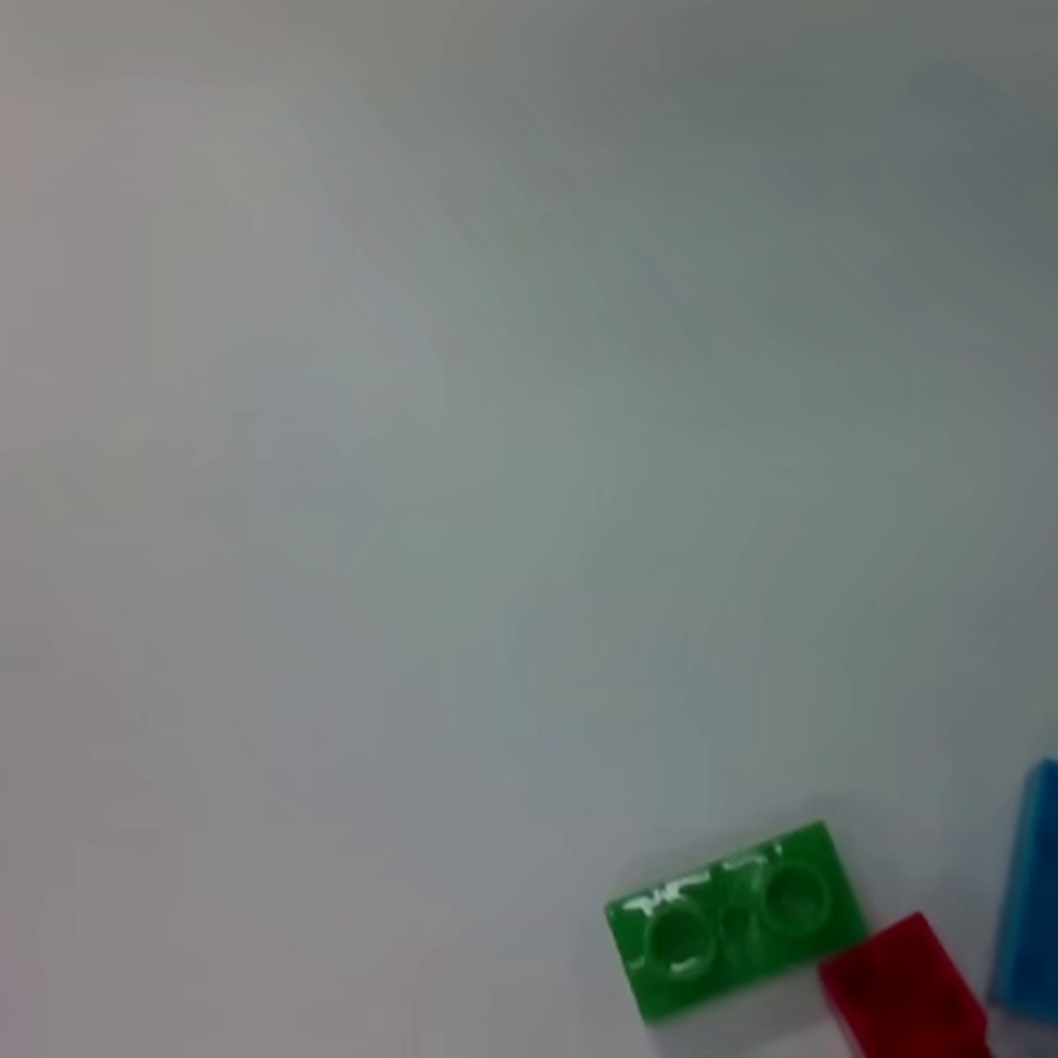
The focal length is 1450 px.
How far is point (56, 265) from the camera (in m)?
0.227
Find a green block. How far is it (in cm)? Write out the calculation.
Pixel: (732, 917)
Endpoints: (624, 966), (848, 879)
Size in pixels = sqrt((848 - 624)^2 + (966 - 879)^2) = 240 px
True size: about 3.1 cm
Depth = focal length * true size / size in pixels = 1450 * 3.1 / 240 = 18.7 cm
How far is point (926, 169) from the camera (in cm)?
23.4
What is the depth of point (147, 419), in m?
0.219
